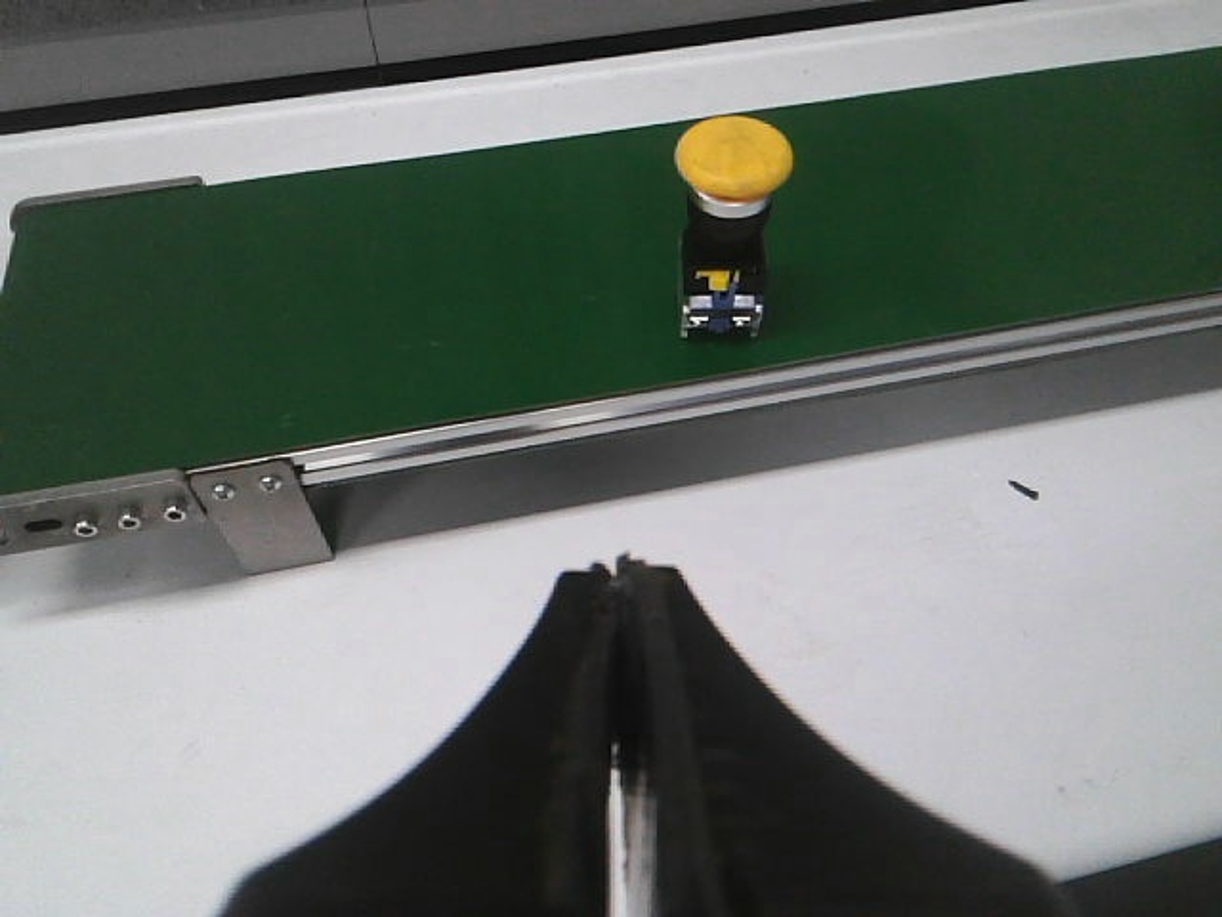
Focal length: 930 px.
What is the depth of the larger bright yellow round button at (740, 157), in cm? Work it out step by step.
True size ~ 3.8 cm
Endpoints: (676, 157), (791, 157)
Size in pixels = 791 - 676 = 115 px
Distance = focal length * true size / size in pixels = 930 * 3.8 / 115 = 30.7 cm
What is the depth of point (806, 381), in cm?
35.1
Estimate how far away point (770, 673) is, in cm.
34.6
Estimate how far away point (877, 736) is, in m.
0.332
